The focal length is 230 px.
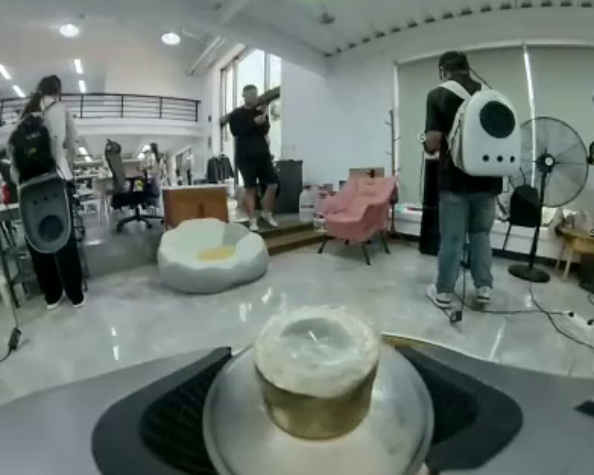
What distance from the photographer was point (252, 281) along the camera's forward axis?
6.159ft

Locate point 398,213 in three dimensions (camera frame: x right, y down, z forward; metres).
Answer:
(1.465, -0.355, 3.107)

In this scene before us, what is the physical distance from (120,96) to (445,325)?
7461 mm

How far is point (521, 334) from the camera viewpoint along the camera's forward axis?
0.925 m

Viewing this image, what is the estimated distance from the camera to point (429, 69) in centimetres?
249.6

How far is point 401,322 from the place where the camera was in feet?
4.077

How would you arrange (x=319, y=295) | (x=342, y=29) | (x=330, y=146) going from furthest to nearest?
(x=330, y=146) → (x=342, y=29) → (x=319, y=295)

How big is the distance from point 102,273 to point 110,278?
195mm

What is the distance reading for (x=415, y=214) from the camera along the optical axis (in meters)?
2.932

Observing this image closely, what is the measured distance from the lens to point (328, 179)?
3.948 m

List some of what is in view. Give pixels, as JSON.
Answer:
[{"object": "container", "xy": [318, 372]}]

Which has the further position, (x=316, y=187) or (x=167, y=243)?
(x=316, y=187)

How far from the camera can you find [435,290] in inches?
57.94

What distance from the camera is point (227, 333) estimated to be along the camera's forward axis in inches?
47.77

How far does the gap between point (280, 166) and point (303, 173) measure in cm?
74.4

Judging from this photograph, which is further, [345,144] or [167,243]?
[345,144]

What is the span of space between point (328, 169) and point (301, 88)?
172.7 cm

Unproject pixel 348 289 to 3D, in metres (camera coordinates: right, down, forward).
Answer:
(0.394, 0.400, 1.708)
